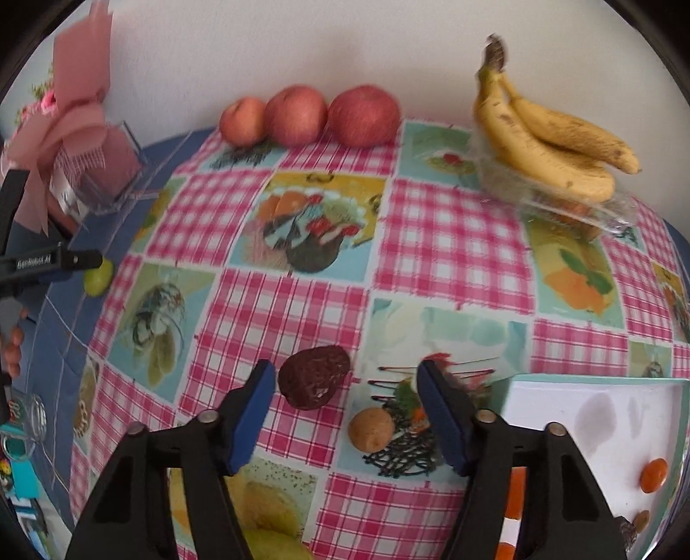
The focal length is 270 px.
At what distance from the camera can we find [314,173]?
24.1 centimetres

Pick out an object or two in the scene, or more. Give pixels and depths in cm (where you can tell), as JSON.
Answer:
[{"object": "clear holder", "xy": [114, 184]}, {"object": "small brown round fruit", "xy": [370, 429], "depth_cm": 12.8}, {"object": "small orange fruit", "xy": [653, 475]}, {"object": "white tray", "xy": [574, 426]}, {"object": "dark wrinkled avocado", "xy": [314, 377], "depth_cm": 13.8}, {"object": "checked fruit-print tablecloth", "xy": [452, 240], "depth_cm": 18.9}]

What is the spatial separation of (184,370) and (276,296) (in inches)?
3.78

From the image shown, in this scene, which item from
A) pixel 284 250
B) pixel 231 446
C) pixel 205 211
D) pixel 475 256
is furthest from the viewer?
pixel 205 211

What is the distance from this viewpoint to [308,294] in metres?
0.19

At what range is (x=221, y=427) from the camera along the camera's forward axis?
0.07 metres

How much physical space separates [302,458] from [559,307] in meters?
0.21

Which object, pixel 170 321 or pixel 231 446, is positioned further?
pixel 170 321

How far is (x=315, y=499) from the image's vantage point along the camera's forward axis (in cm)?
13.0

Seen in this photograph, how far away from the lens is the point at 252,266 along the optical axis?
0.20m

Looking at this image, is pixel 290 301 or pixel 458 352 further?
pixel 290 301

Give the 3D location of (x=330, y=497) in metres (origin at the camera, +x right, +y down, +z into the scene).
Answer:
(-0.009, 0.126, 0.130)

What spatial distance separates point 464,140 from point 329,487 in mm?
360

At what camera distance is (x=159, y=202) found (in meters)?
0.26

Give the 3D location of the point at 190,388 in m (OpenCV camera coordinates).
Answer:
(-0.116, 0.070, 0.168)

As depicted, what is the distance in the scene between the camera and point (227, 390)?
6.51 inches

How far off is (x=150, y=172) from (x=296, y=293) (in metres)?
0.37

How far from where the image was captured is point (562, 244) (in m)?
0.18
